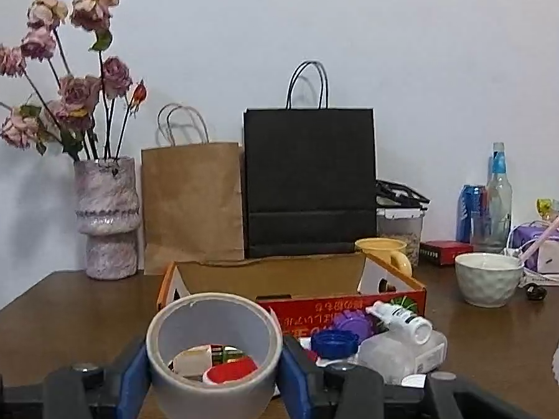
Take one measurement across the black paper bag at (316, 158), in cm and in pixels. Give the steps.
Real size ≈ 25.6 cm
Edges: (244, 160), (374, 157)
Apparent size = sqrt((374 - 244)^2 + (160 - 157)^2) = 130 px
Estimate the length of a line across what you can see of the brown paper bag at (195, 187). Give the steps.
Real size ≈ 20.7 cm
Edges: (142, 189), (240, 186)
Apparent size = sqrt((240 - 142)^2 + (189 - 186)^2) = 98 px
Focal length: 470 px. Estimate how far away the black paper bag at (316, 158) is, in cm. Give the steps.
Distance from the camera = focal length * real size / apparent size = 470 * 25.6 / 130 = 92.6 cm
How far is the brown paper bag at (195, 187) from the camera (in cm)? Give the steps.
Distance from the camera = focal length * real size / apparent size = 470 * 20.7 / 98 = 99.3 cm
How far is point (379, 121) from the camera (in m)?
0.958
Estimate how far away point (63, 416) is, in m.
0.081
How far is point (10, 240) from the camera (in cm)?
103.5
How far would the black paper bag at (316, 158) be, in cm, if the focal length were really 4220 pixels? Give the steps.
Distance from the camera = focal length * real size / apparent size = 4220 * 25.6 / 130 = 831.0 cm
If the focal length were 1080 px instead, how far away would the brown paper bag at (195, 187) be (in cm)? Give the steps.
Distance from the camera = focal length * real size / apparent size = 1080 * 20.7 / 98 = 228.1 cm
